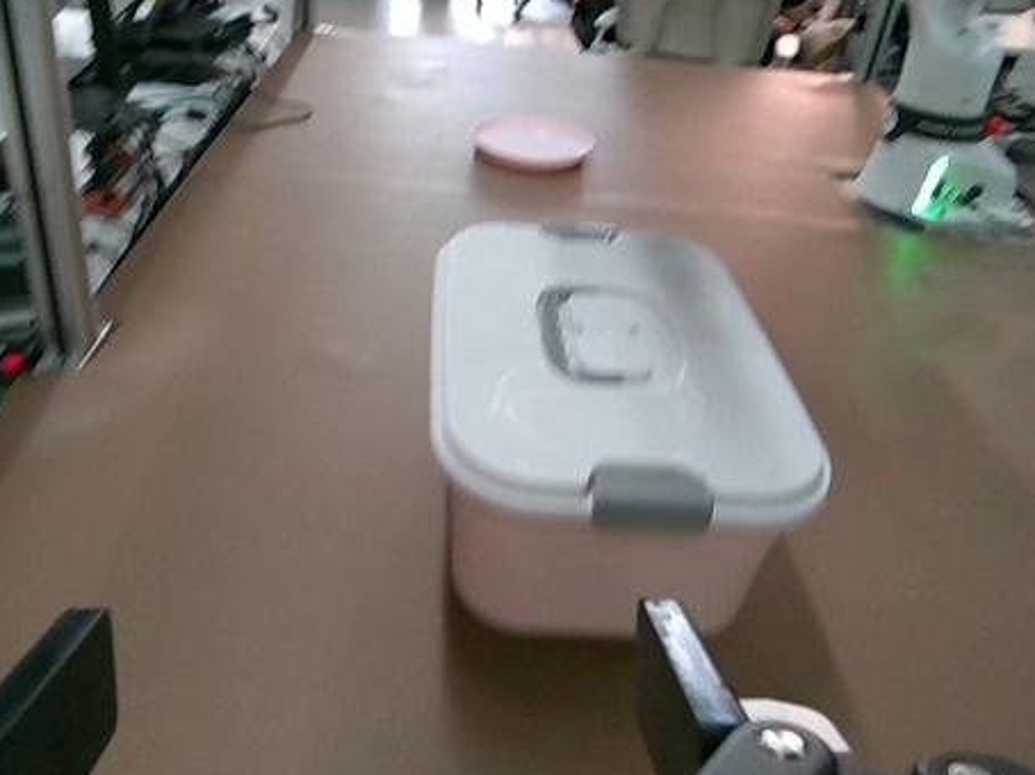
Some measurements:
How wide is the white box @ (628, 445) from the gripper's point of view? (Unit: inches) about 9.0 inches
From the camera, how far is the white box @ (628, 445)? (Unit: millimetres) about 507 millimetres
